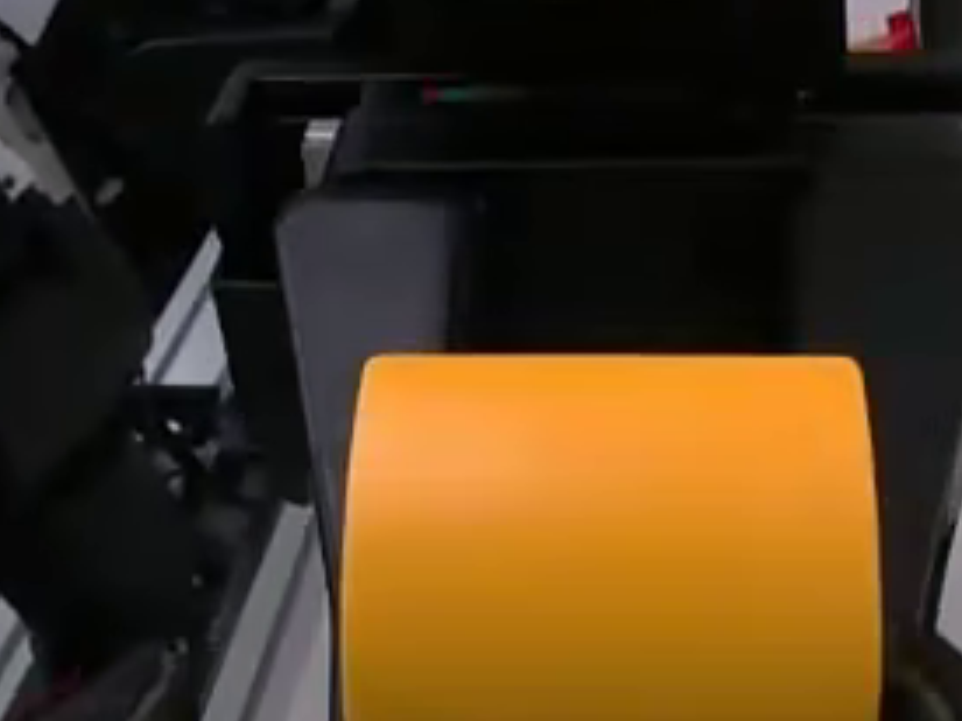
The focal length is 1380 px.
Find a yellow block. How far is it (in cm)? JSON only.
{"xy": [610, 558], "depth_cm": 7.9}
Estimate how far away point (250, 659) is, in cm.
47.5
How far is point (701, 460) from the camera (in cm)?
8.1
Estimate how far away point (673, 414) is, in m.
0.083
